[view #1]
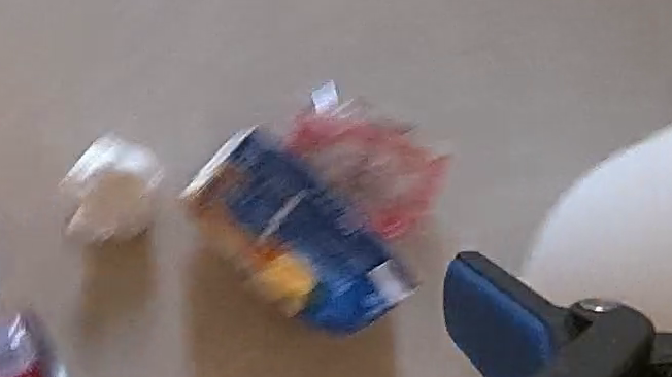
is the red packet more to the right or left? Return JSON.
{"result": "left"}
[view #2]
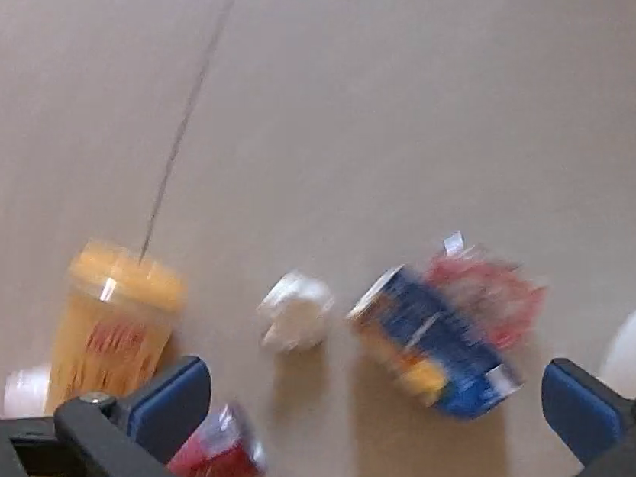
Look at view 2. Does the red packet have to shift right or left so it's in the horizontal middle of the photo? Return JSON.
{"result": "right"}
